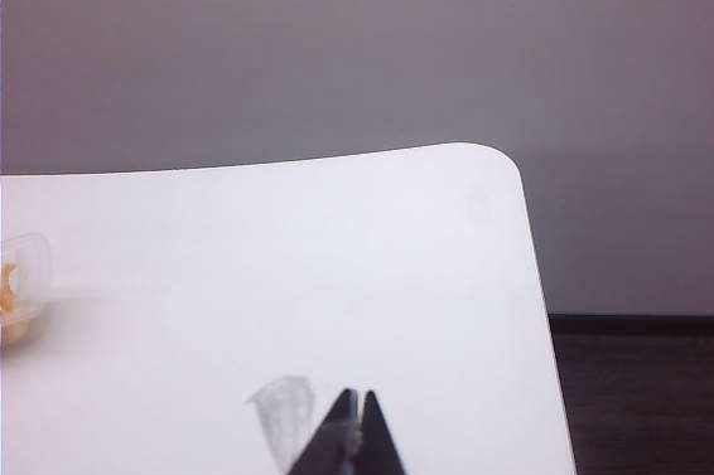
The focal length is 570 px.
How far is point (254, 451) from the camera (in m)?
0.293
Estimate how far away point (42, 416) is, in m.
0.315
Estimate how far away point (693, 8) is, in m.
0.710
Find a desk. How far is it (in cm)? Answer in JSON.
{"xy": [317, 256], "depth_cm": 40.1}
